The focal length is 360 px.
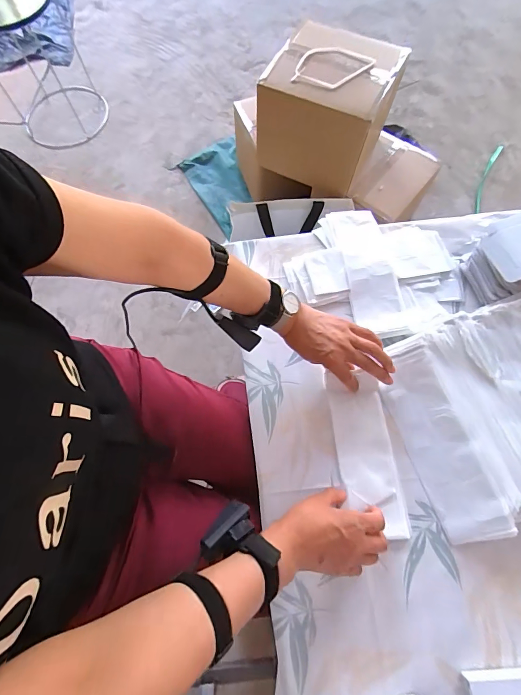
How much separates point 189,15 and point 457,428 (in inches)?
85.24

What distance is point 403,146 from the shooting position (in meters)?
1.103

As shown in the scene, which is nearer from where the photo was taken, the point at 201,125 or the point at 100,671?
the point at 100,671

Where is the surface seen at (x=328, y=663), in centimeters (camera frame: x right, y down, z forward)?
(8.3, 39.7, 50.0)

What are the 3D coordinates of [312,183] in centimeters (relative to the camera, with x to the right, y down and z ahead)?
(14.5, -46.9, 99.0)

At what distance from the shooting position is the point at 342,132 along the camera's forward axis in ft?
2.576

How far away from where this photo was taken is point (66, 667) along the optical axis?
0.278 m

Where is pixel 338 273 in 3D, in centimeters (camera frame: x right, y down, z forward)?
(13.4, -13.5, 63.5)

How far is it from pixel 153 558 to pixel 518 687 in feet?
1.525

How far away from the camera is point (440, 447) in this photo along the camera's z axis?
0.555 meters

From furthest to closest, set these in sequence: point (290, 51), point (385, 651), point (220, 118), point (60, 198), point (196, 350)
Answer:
point (220, 118) > point (196, 350) > point (290, 51) > point (385, 651) > point (60, 198)

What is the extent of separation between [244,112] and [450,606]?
1.308m

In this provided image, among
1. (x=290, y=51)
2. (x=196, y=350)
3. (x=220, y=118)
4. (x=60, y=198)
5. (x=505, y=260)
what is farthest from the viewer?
(x=220, y=118)

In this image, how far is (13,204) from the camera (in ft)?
0.754

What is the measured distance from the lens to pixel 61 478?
0.291 metres

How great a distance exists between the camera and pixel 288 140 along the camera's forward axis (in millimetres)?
850

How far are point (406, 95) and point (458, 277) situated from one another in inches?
50.29

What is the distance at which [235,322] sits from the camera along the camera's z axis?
518 mm

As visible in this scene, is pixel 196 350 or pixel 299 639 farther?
pixel 196 350

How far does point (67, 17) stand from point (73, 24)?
0.215ft

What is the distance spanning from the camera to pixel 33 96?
4.849ft

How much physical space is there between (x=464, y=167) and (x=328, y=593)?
1505mm
